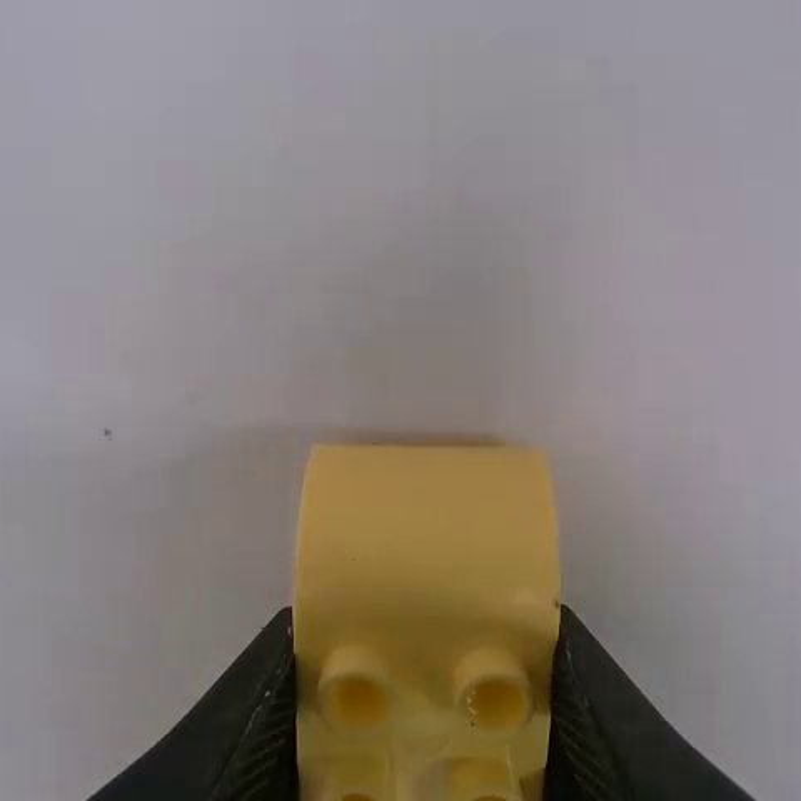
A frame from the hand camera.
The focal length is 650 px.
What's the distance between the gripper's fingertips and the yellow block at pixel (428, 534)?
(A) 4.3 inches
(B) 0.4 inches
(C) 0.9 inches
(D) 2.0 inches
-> (C)
